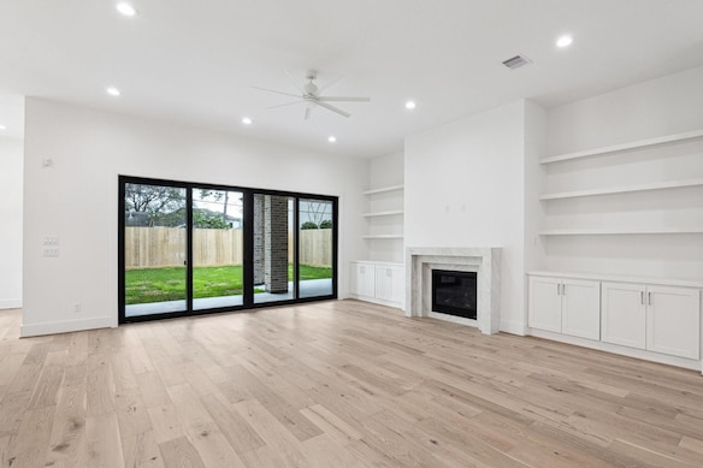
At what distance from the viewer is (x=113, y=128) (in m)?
5.35

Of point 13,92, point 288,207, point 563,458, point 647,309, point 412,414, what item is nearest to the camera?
point 563,458

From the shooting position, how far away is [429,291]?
5.91 metres

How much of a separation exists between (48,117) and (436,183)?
5.72 meters

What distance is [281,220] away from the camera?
280 inches

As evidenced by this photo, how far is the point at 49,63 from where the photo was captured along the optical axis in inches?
152

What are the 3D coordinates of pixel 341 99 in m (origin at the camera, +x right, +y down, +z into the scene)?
(-0.11, -1.52, 4.00)

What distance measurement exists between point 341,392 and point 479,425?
3.56 ft

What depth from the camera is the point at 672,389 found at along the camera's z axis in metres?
2.95

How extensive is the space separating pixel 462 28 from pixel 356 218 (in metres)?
5.07

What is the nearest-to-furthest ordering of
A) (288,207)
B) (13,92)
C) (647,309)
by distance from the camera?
(647,309) < (13,92) < (288,207)

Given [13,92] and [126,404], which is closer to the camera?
[126,404]

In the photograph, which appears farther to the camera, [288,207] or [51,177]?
[288,207]

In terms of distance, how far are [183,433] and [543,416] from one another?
8.06 ft

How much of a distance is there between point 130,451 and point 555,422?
272 centimetres

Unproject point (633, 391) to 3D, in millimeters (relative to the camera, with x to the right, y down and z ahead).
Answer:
(2362, 1318, 2899)

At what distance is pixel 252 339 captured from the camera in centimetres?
447

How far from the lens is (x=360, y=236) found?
313 inches

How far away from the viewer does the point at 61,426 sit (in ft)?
7.88

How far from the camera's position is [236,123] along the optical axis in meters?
5.75

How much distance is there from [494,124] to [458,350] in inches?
126

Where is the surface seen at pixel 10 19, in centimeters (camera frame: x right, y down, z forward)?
(-293, -184, 309)

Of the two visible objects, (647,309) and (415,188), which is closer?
(647,309)
